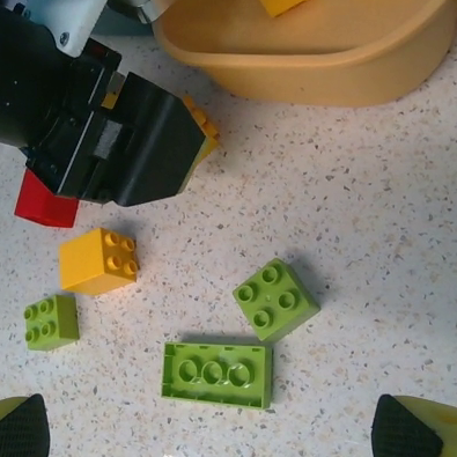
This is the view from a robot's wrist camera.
State the lateral offset of the red bricks @ <45, 204> with respect to the gripper tips. 11.6cm to the left
After going 40cm forward, am I still short of the red bricks @ <45, 204>? Reply YES or NO. NO
